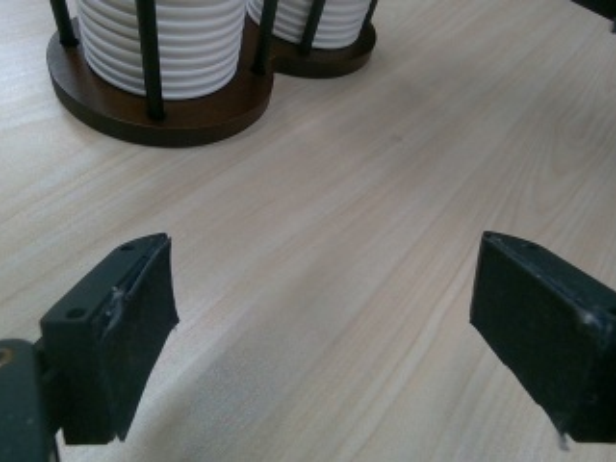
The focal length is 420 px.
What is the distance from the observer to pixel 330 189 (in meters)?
0.194

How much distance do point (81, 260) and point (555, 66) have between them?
1.257 ft

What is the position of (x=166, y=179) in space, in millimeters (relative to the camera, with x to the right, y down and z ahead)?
(-59, -21, 172)

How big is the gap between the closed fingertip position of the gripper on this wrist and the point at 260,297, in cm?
4.5

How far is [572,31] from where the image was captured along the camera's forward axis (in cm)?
42.0

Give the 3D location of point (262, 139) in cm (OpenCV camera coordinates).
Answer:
(-2.2, -4.4, 20.2)

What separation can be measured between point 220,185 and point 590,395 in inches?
5.74

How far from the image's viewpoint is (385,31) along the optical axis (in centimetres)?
31.1

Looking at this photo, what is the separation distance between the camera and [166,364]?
0.419 feet

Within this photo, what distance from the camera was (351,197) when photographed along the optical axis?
195mm

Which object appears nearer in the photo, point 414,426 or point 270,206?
point 414,426

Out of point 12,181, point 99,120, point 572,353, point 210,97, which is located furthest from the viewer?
point 210,97

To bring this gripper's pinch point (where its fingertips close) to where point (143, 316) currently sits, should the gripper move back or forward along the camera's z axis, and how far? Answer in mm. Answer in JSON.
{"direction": "back", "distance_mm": 37}

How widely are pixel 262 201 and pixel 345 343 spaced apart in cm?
6.9

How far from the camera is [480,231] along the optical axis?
20.5 centimetres

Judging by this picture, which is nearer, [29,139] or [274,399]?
[274,399]

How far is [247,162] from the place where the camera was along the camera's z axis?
190 mm

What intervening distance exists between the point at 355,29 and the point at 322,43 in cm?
2.5

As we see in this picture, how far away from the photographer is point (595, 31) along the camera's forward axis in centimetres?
43.9

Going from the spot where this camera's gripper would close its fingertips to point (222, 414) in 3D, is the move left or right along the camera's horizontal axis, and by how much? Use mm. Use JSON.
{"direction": "left", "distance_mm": 29}

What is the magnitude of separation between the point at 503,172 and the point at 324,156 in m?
0.107

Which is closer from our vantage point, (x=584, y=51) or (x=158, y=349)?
(x=158, y=349)

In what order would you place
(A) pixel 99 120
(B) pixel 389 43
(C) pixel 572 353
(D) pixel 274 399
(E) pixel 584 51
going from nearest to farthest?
(C) pixel 572 353 < (D) pixel 274 399 < (A) pixel 99 120 < (B) pixel 389 43 < (E) pixel 584 51

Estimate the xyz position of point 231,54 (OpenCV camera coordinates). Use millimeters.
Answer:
(-36, -82, 192)

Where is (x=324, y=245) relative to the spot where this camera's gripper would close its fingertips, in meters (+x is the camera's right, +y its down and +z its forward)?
(0.004, -0.002, 0.060)

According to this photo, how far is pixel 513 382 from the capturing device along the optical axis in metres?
0.159

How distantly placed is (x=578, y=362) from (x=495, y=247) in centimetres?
2.7
